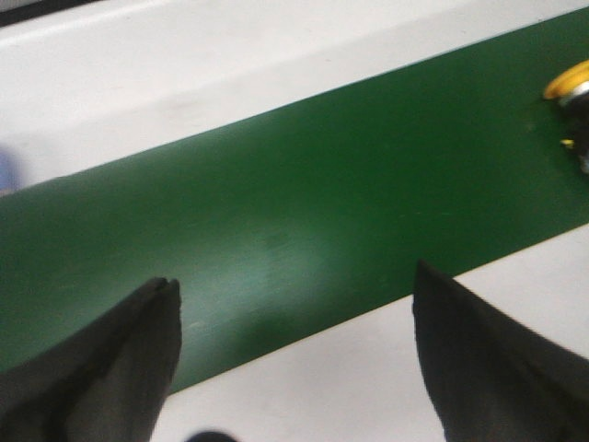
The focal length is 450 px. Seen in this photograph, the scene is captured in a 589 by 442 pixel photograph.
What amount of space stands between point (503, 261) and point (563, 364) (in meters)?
0.236

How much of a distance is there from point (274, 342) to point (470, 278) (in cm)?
12.8

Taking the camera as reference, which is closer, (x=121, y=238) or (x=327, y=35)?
(x=121, y=238)

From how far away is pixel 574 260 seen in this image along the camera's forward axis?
29.1 centimetres

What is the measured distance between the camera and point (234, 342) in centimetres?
26.7

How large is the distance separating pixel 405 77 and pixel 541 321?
0.180 meters

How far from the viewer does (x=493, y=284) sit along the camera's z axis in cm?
28.6

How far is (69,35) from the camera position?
0.393 meters

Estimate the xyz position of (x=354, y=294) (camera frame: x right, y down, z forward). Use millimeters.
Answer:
(36, 57, 276)

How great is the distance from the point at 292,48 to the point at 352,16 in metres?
0.064

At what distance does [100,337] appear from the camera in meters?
0.081

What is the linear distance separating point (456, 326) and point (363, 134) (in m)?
0.220

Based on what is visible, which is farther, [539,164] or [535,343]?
[539,164]

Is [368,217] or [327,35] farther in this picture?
[327,35]

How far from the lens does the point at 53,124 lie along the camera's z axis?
1.213ft

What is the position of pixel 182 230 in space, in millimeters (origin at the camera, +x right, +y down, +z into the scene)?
(-71, 19, 283)

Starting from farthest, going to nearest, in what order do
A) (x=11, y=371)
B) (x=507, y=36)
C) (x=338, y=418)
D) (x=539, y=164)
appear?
(x=507, y=36)
(x=539, y=164)
(x=338, y=418)
(x=11, y=371)

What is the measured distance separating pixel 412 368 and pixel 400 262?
65mm

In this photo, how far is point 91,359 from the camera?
0.073m

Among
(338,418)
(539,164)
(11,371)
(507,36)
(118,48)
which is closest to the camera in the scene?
(11,371)

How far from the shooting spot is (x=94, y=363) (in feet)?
0.237

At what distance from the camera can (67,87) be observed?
37.9 centimetres

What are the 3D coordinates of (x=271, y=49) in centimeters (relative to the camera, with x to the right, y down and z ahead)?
(-2.0, -13.2, 39.5)
